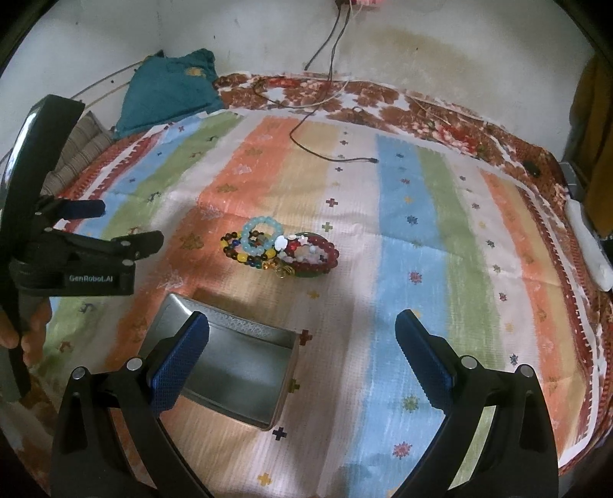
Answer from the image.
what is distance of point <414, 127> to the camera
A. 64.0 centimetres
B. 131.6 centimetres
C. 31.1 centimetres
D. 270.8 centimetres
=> A.
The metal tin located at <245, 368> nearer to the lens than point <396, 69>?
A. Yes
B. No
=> A.
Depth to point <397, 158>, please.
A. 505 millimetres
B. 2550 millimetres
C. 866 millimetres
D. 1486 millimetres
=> A.
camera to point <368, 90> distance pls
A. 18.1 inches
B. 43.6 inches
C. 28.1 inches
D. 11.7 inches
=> C.
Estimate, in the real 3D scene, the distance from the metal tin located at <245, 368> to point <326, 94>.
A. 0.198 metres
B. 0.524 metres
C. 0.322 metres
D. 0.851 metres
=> D.
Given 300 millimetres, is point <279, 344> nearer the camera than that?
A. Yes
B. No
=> A.
